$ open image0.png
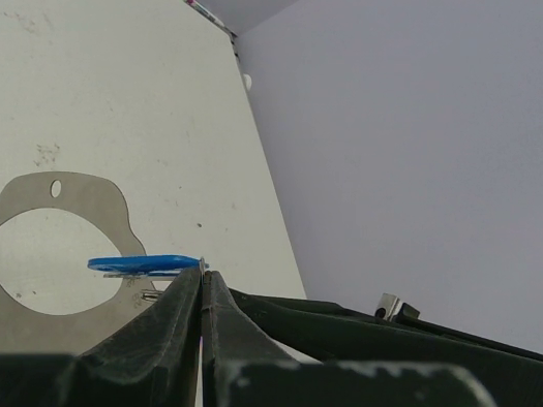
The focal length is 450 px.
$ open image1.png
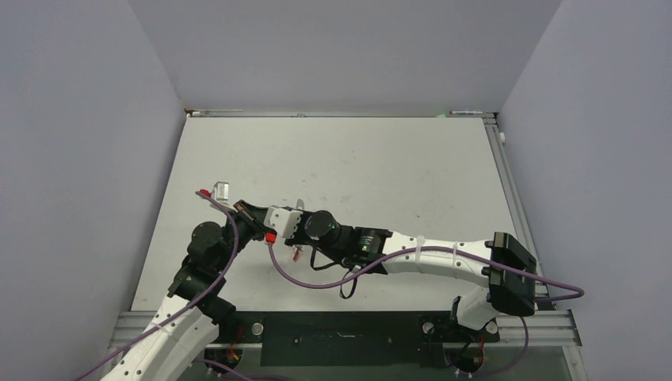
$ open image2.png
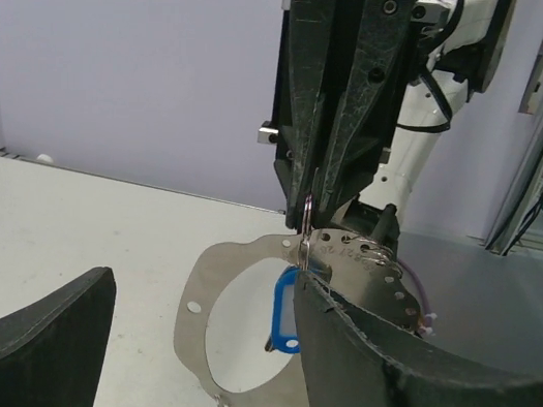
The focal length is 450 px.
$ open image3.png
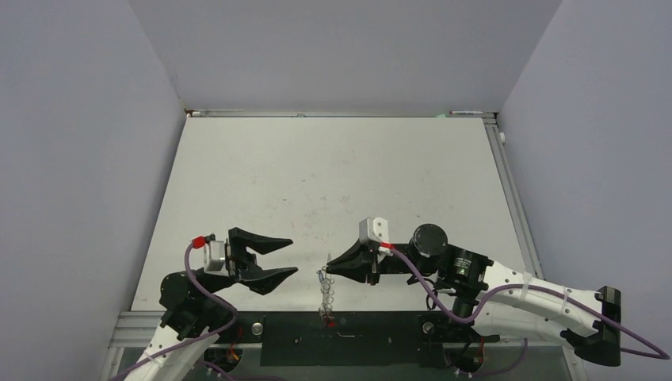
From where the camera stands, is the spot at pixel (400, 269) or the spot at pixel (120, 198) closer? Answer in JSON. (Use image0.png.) {"value": "spot at pixel (120, 198)"}
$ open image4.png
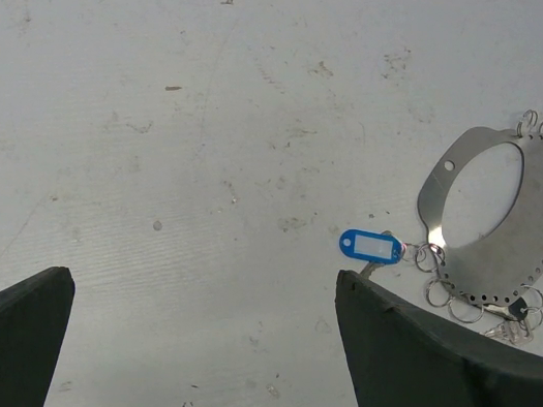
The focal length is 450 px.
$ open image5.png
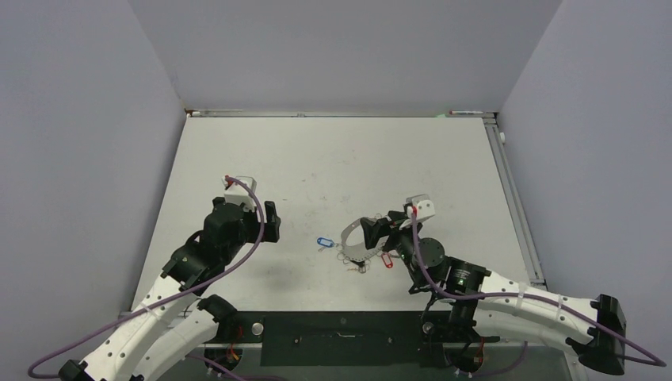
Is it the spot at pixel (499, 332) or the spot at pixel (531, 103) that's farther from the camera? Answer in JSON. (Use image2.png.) {"value": "spot at pixel (531, 103)"}
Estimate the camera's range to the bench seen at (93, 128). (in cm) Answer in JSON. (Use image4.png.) {"value_cm": 32.6}
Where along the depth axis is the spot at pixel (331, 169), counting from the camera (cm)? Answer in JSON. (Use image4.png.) {"value_cm": 36.4}
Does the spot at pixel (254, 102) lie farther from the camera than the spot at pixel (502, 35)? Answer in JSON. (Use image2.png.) {"value": true}
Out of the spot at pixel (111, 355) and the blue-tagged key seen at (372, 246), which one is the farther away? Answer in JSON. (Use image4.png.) {"value": "blue-tagged key seen at (372, 246)"}
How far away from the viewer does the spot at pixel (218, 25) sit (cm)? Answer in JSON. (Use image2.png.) {"value_cm": 79.3}
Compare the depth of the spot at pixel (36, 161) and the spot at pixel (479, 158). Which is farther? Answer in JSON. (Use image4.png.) {"value": "spot at pixel (479, 158)"}
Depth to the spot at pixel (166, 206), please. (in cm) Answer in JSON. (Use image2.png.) {"value_cm": 80.5}
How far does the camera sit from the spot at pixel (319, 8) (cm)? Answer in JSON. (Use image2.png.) {"value_cm": 23.0}
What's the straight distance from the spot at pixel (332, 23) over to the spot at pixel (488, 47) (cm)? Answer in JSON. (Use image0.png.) {"value_cm": 28.8}
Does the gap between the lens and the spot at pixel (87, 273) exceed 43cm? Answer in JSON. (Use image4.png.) {"value": false}
